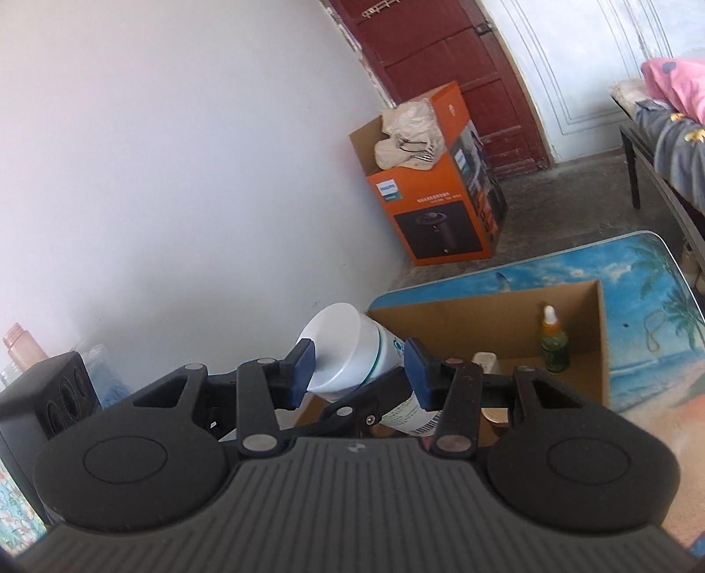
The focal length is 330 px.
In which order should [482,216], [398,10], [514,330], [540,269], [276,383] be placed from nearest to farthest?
[276,383] → [514,330] → [540,269] → [482,216] → [398,10]

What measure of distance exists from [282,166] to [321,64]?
787 mm

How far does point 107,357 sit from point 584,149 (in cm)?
241.8

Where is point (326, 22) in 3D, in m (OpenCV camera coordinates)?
(-0.195, -1.588, 1.664)

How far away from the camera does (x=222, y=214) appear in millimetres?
1028

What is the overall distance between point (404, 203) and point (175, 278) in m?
1.01

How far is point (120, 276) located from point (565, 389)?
0.99m

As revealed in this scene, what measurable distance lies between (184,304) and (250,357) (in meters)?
0.28

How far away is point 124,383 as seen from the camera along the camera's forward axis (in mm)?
703

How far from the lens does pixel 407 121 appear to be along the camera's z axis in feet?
4.61

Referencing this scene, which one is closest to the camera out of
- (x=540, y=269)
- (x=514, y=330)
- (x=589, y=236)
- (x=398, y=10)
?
(x=514, y=330)

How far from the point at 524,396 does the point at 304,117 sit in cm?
153.3

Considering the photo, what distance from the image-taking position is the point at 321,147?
4.727 feet

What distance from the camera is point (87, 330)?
2.135 feet

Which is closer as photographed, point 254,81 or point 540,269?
point 540,269

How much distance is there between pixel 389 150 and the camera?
137.3 cm

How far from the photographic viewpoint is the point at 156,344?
798 mm

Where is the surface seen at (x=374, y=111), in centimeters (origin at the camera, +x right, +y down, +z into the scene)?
(10.6, -97.1, 184.5)

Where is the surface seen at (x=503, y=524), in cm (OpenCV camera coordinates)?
(2.2, 3.8, 3.5)

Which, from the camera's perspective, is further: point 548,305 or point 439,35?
point 439,35

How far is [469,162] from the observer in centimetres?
134.7

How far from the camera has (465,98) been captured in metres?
1.74

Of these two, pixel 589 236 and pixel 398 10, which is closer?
pixel 589 236
